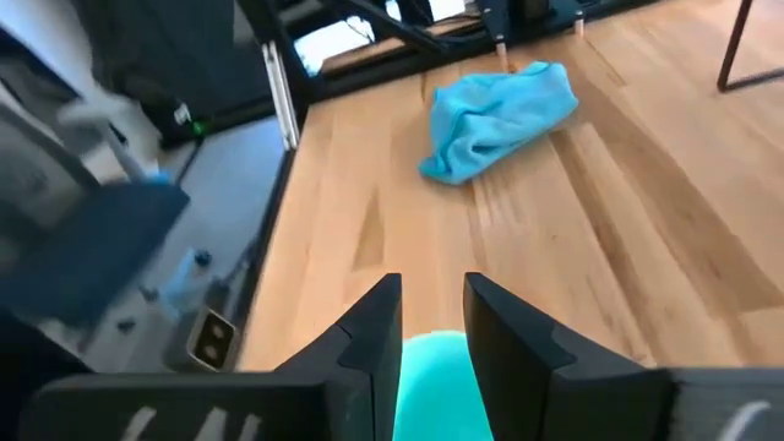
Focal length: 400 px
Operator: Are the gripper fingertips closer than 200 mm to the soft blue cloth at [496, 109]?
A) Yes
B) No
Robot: B
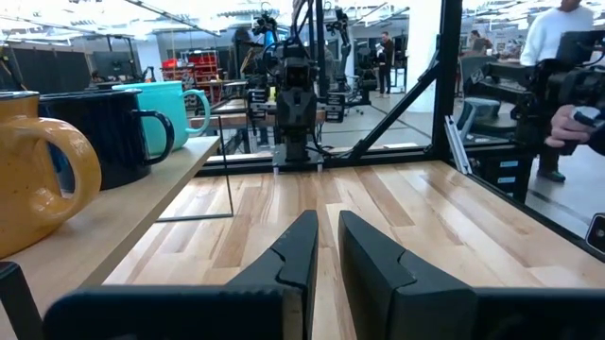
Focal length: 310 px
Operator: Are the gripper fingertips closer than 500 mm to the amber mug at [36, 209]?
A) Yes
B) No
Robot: A
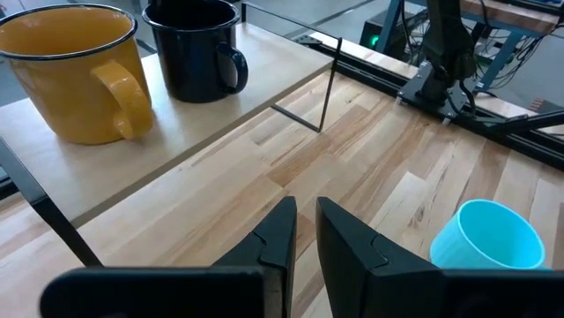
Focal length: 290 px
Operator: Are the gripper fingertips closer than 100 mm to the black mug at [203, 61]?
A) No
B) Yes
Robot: A
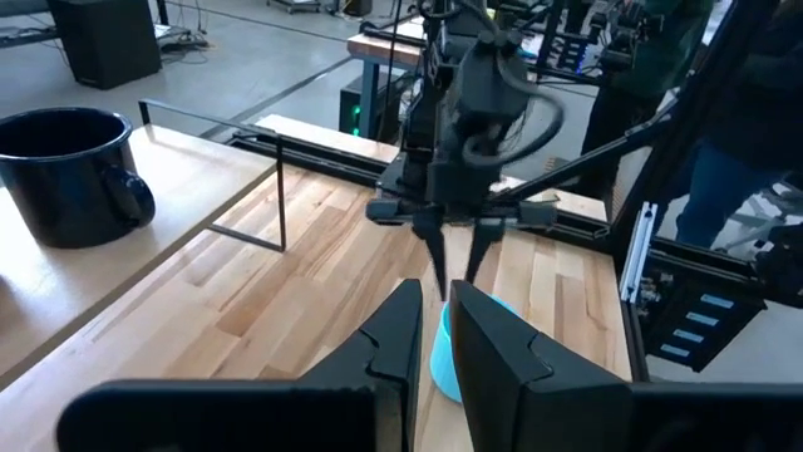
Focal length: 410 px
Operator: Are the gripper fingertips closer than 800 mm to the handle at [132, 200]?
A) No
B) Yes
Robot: B
